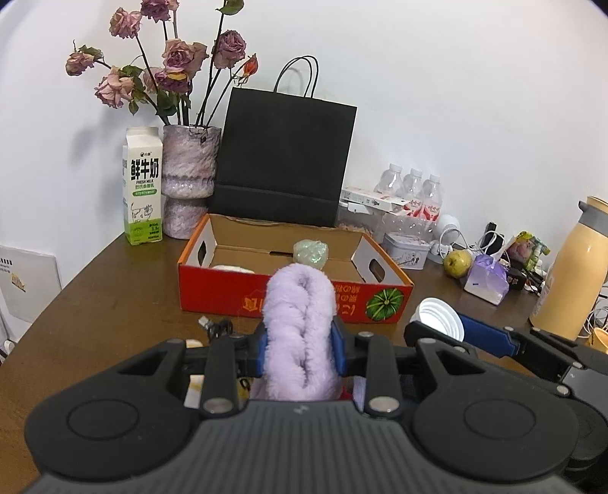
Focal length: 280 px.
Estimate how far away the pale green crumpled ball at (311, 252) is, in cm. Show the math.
Real size: about 6.7 cm
Edges: (293, 247), (328, 258)
Size in the image = sqrt((328 - 293)^2 + (258 - 247)^2) = 37 px
Depth = focal length * real size / size in the image = 280 * 6.7 / 37 = 50.7 cm
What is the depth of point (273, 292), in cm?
14.5
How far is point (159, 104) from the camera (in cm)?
44.7
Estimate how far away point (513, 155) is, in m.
0.685
